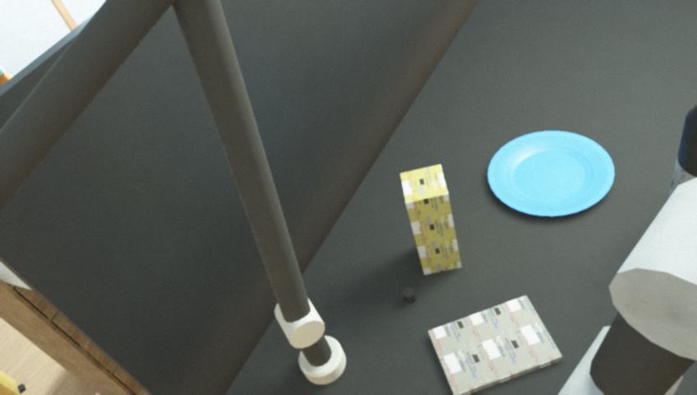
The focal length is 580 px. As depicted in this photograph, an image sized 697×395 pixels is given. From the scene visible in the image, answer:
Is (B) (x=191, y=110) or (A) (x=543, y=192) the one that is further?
(A) (x=543, y=192)

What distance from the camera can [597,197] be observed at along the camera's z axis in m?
1.062

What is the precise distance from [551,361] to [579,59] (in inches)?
31.15

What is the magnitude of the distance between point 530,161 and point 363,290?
1.431ft

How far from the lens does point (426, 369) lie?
933 mm

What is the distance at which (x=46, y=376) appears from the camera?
191.9 centimetres

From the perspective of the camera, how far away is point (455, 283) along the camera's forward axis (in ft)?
3.380

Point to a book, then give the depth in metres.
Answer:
[493, 346], 0.917 metres

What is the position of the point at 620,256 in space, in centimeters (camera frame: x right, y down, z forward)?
(46.5, 10.0, 98.5)

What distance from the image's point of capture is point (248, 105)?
61.8cm

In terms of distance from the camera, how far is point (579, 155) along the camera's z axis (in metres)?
1.154

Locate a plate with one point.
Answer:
(551, 173)

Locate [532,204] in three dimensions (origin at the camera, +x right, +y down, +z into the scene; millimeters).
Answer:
(348, 13, 1095)

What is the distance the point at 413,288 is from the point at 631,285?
59.0cm

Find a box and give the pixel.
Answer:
[431,219]

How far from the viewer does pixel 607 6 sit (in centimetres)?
148.5

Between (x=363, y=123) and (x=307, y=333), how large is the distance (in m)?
0.629

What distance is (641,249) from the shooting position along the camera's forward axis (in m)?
0.447

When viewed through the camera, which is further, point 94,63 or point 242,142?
point 242,142

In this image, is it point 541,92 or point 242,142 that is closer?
point 242,142
